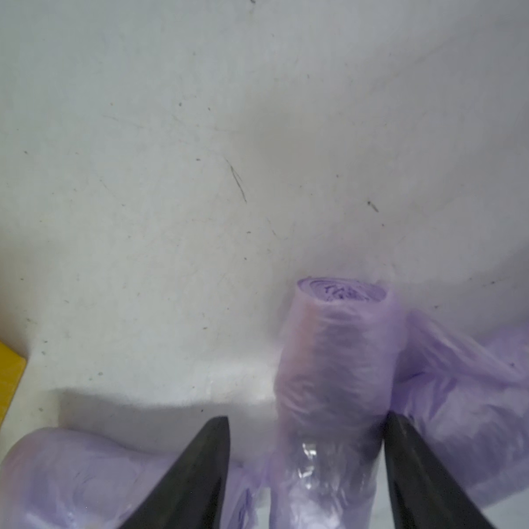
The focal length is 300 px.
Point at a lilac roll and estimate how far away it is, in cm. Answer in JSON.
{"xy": [344, 327], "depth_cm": 8.3}
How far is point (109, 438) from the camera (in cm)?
13.9
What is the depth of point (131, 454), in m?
0.130
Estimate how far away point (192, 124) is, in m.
0.112
